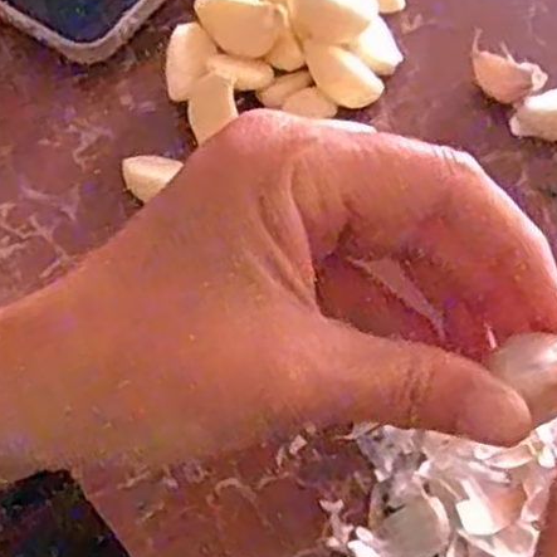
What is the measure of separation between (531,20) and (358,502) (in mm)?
204

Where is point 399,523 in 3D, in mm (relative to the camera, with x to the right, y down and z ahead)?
(38, 77, 279)

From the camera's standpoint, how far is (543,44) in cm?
35.5

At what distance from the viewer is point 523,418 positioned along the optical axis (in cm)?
21.2

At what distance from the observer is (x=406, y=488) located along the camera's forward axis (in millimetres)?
283

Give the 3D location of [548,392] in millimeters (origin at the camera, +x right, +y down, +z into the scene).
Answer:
(65, 28, 215)

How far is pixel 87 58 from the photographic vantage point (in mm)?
354

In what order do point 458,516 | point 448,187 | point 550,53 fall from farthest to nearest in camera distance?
point 550,53 > point 458,516 > point 448,187

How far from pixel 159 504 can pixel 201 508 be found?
14mm

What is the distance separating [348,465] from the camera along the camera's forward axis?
0.292 metres

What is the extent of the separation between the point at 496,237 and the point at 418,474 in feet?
0.322

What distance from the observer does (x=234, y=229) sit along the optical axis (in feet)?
0.694

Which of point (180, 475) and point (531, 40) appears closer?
point (180, 475)

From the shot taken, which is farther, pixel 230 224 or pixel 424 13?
pixel 424 13

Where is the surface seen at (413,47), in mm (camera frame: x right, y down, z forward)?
(53, -91, 361)

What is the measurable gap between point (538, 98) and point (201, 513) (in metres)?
0.190

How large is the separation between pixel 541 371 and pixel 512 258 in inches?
1.10

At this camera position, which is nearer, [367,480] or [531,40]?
[367,480]

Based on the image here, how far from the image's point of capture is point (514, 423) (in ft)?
0.698

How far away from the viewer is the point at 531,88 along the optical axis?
335 millimetres

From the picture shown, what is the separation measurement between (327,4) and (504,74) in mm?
70

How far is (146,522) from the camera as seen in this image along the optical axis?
287 mm

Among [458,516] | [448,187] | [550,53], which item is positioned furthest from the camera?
[550,53]
